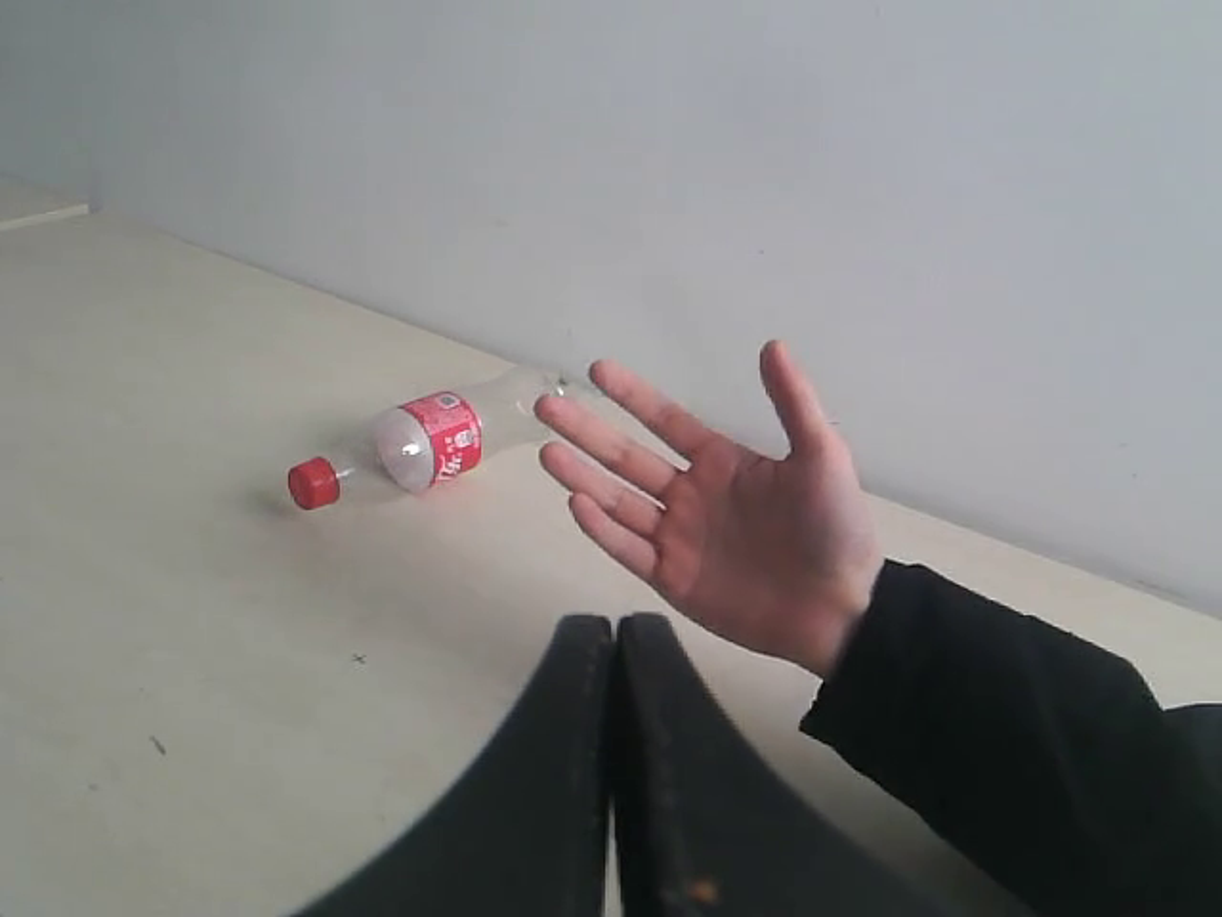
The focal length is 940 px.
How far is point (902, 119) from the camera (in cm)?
63.1
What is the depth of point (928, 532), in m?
0.716
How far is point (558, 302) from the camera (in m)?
0.815
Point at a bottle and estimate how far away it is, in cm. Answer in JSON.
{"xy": [426, 440], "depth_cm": 62.6}
